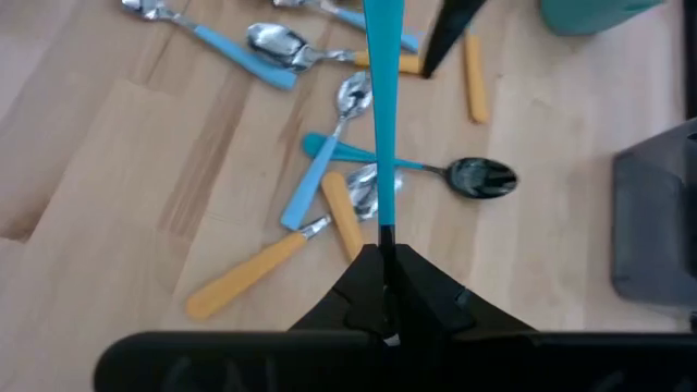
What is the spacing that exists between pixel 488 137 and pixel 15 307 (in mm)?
399

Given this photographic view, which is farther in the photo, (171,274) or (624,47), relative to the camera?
(624,47)

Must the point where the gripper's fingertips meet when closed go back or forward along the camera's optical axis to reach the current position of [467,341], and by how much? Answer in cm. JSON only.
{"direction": "back", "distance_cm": 5.6}

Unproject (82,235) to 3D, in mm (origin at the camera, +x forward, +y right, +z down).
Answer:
(234, -180, 26)

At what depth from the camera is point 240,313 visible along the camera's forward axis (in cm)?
25.4

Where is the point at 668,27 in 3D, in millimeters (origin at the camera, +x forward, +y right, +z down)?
(511, 463, -248)

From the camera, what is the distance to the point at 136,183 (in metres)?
0.251

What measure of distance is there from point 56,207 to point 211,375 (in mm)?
268

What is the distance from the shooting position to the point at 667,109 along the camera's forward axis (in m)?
0.470

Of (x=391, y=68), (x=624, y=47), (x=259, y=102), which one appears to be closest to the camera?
(x=391, y=68)

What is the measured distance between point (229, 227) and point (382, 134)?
0.193 meters

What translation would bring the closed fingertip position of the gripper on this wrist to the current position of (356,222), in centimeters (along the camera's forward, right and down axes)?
(17.7, -0.6, 0.2)

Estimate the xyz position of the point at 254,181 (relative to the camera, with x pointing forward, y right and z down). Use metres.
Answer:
(0.277, -0.076, -0.013)

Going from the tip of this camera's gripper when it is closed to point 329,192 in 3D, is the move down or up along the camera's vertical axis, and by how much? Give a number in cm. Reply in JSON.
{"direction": "up", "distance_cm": 2.3}

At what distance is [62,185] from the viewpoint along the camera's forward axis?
0.236 metres

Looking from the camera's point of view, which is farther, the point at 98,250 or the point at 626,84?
the point at 626,84

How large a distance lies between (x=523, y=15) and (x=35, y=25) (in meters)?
0.473

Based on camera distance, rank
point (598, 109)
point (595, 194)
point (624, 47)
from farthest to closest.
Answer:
point (624, 47)
point (598, 109)
point (595, 194)

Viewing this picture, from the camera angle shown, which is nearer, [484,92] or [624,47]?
[484,92]

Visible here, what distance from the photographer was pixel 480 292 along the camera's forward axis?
321 millimetres

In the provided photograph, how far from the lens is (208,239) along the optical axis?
0.258 m

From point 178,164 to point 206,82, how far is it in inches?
2.84

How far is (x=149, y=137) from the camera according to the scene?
0.260 m

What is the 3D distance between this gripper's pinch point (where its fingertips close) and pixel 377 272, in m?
0.026

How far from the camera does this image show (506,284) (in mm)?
331

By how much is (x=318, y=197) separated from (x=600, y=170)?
0.337 m

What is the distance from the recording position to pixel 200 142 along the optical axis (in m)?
0.271
